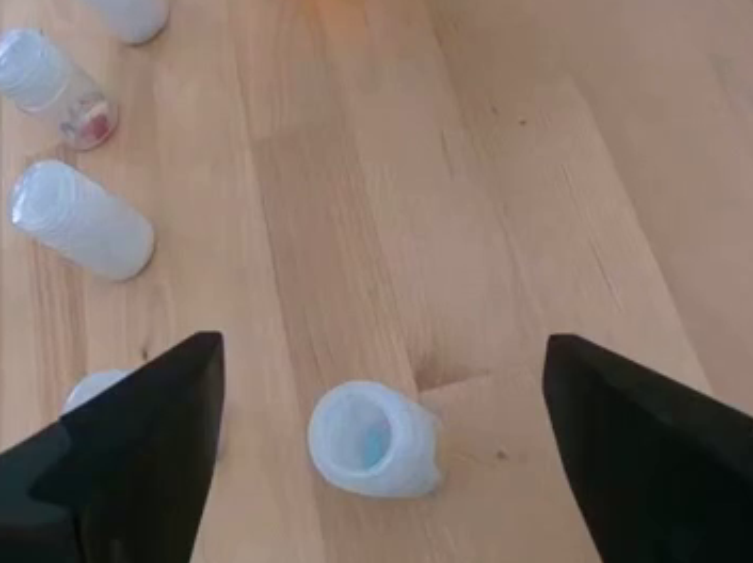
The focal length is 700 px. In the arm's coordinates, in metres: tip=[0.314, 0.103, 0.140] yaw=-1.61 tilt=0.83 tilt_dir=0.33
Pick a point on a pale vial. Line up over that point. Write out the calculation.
Pale vial: pixel (374, 442)
Where the gripper would land: (516, 454)
Error right in the picture ≈ -0.033 m
Error up in the picture ≈ -0.001 m
Picture right, in the arm's axes = (cos(yaw), sin(yaw)) = (cos(-1.61), sin(-1.61)) = (-0.039, -0.999)
Picture up, in the arm's axes = (-sin(yaw), cos(yaw)) = (0.999, -0.039)
Move = error right × picture right + error up × picture up = -0.033 × (-0.039, -0.999) + (-0.001) × (0.999, -0.039) = (0.000, 0.033) m
New position = tip + move = (0.314, 0.103) + (0.000, 0.033) = (0.314, 0.136) m
Distance to move = √(0.000² + 0.033²) = 0.033 m
Already lined up (within 0.02 m)? 0.033 ≥ 0.02, so no
